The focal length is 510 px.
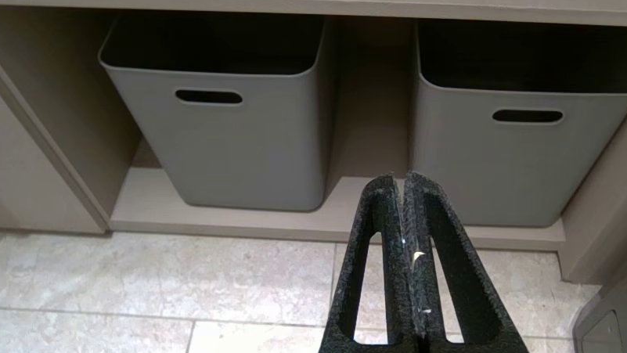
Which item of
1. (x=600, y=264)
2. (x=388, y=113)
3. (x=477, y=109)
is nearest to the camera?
(x=477, y=109)

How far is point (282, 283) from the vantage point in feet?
2.513

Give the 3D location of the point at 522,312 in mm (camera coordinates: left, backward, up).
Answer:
(-313, -724, -203)

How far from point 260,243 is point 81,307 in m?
0.275

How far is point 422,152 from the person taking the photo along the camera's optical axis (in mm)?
629

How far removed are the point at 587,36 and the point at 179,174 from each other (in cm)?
59.0

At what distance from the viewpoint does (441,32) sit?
0.760 m

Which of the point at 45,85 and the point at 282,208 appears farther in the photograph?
the point at 282,208

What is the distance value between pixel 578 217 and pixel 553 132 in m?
0.196

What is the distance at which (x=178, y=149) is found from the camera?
0.689m

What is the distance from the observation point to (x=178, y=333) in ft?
2.394

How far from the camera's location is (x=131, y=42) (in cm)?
64.0

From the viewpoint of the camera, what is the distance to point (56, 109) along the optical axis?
2.174ft

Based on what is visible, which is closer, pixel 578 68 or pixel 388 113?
pixel 578 68

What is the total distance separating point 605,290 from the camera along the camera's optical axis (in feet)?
2.022

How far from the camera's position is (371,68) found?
971 mm

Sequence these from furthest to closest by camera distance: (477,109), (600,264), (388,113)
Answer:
(388,113)
(600,264)
(477,109)

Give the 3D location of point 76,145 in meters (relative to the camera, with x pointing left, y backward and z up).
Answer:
(0.313, -0.705, 0.041)

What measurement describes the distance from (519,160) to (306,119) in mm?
269

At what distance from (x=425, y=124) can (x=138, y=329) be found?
49.5cm

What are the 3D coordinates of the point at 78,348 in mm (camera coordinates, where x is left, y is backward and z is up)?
(328, -726, -242)

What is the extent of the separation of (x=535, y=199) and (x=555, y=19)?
12.18 inches
